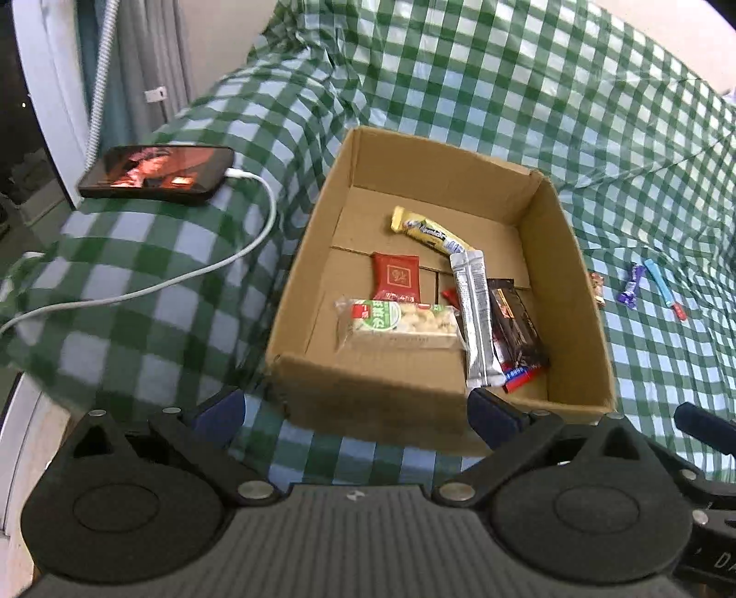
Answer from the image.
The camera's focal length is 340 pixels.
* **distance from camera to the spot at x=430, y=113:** 558 millimetres
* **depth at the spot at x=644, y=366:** 383 millimetres
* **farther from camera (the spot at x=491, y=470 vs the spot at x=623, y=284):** The spot at x=623, y=284
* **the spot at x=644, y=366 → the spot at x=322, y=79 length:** 699 millimetres
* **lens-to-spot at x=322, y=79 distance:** 485 millimetres
